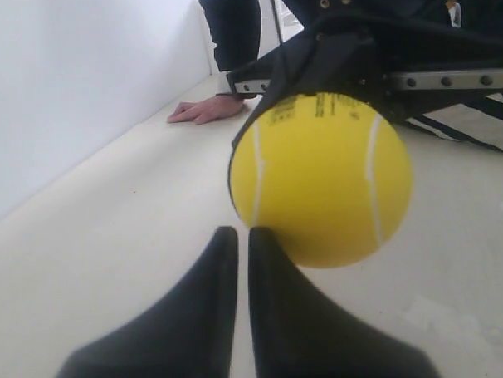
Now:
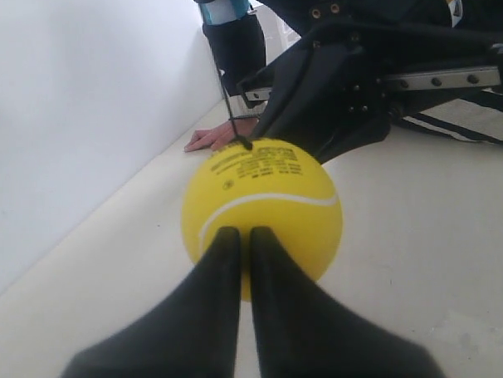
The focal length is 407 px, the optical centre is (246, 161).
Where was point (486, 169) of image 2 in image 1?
[465, 167]
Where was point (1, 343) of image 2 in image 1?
out of view
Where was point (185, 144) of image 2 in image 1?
[168, 115]
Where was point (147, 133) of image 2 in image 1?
[130, 99]
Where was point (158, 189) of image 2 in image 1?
[137, 157]
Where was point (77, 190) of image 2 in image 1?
[53, 148]
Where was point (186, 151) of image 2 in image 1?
[168, 122]
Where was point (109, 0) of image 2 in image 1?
out of view
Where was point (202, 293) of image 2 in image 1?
on the gripper
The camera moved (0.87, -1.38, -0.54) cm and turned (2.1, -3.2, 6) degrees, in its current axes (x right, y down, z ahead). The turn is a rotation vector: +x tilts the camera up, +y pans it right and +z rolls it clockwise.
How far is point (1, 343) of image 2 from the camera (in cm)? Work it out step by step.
Same point in image 1: out of view, so can't triangulate
Estimated depth ≈ 46.5 cm
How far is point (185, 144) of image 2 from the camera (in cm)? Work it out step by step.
Same point in image 1: (168, 115)
Lens distortion: small
Corrected for the turn = (168, 115) rotated by (-2.1, 3.2, -6) degrees = (188, 137)
Shift in y = 137 − 144 = -7 px, too small to triangulate
Estimated depth ≈ 90.8 cm
